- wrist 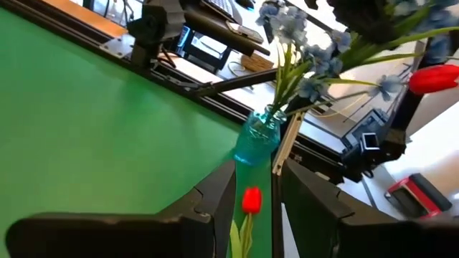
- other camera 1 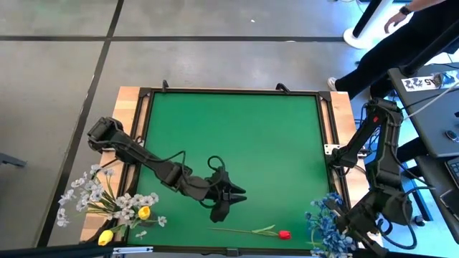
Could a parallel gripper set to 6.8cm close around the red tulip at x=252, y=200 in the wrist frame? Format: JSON {"value": true}
